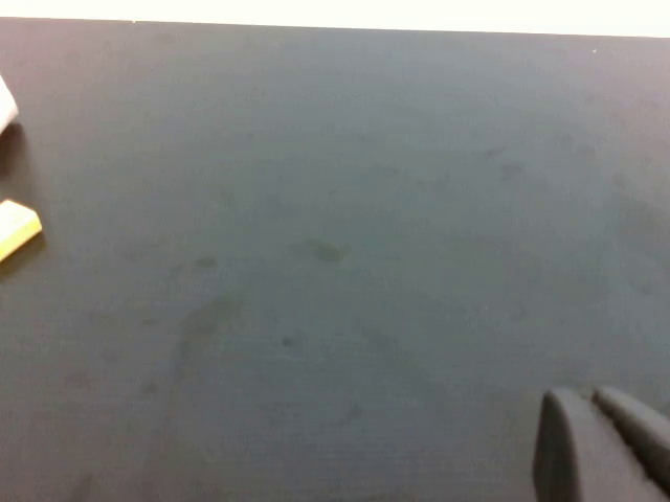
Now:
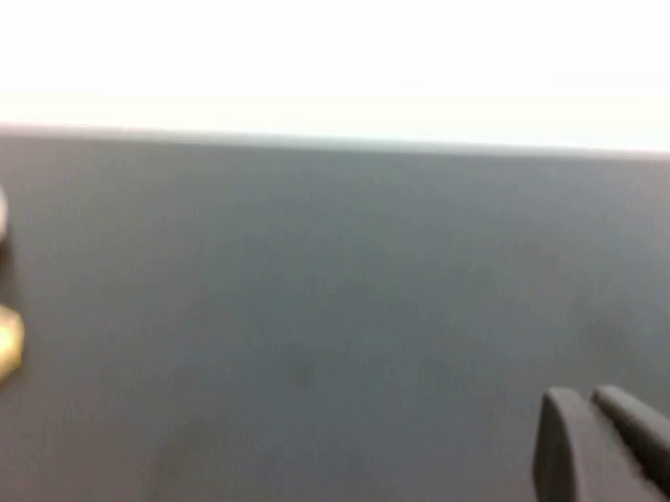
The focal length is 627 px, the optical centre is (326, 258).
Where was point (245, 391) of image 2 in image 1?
[273, 270]
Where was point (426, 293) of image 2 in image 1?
[461, 174]
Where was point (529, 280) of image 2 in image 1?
[571, 162]
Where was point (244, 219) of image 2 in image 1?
[268, 97]
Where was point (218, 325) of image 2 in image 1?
[243, 205]
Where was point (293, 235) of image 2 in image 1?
[320, 114]
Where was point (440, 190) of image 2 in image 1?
[477, 67]
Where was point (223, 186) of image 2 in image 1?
[245, 62]
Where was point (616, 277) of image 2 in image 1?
[663, 159]
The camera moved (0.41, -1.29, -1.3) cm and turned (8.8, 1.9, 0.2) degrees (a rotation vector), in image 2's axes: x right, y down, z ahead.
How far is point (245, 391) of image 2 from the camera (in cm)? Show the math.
In image 1: (273, 270)
Lens distortion: small
With the camera's turn undone = (273, 270) rotated by (-8.8, -1.9, -0.2) degrees = (251, 368)
Shift in y = 368 - 391 = -23 px
Pixels from centre = 368 - 258 = 110 px
Depth = (focal length · move down - pixels from centre · move ahead) / shift = (627 · (-1.29) - 110 · (-1.3)) / (-23) = (-808.83 - (-143)) / (-23) = -665.83 / (-23) = 28.9 cm
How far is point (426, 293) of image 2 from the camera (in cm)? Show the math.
In image 1: (461, 174)
Lens distortion: small
With the camera's turn undone = (461, 174) rotated by (-8.8, -1.9, -0.2) degrees = (438, 271)
Shift in y = 271 - 293 = -22 px
Pixels from centre = 271 - 258 = 13 px
Depth = (focal length · move down - pixels from centre · move ahead) / shift = (627 · (-1.29) - 13 · (-1.3)) / (-22) = (-808.83 - (-16.9)) / (-22) = -791.93 / (-22) = 36.0 cm
